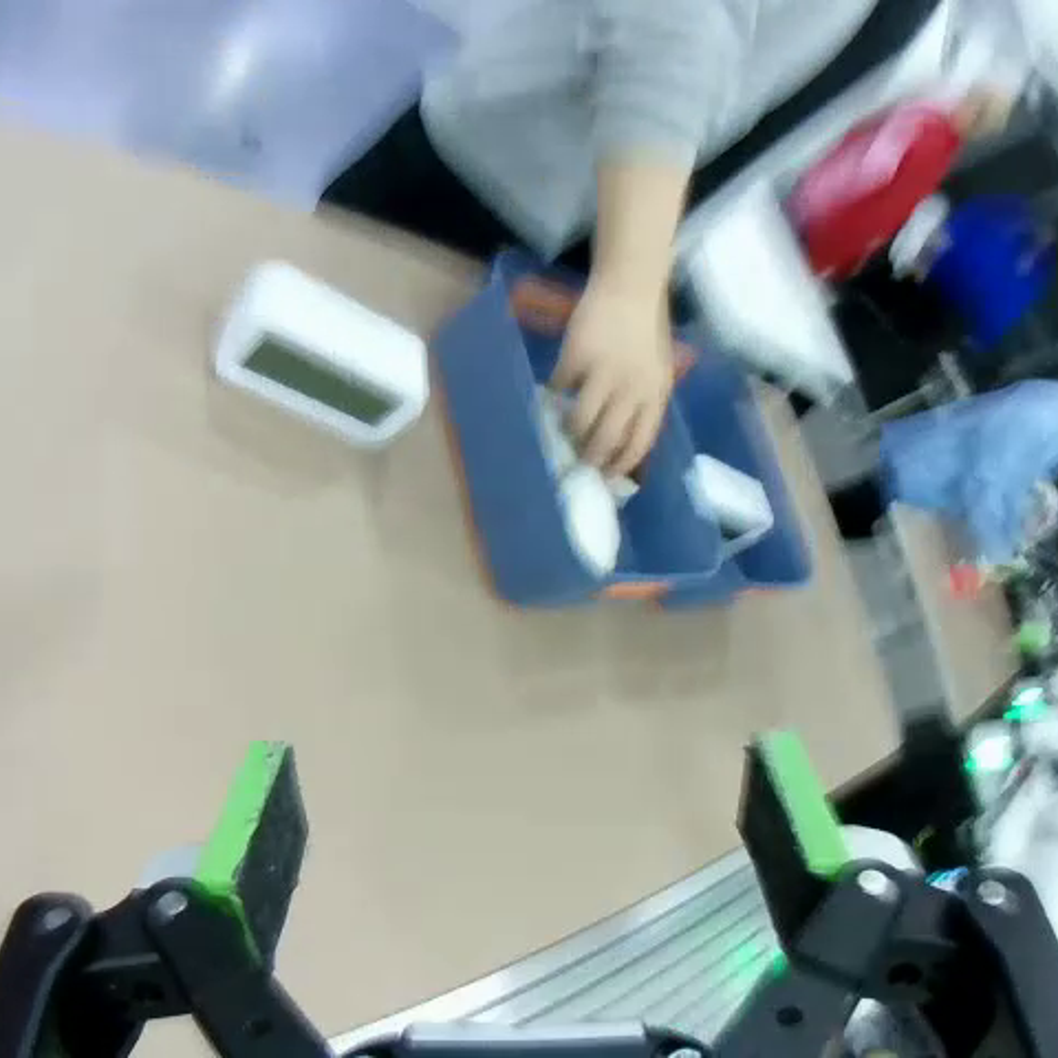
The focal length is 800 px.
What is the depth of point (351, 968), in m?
0.403
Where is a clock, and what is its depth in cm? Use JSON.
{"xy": [322, 355], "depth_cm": 47.6}
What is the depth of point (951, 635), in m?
1.934
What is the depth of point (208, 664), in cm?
41.6
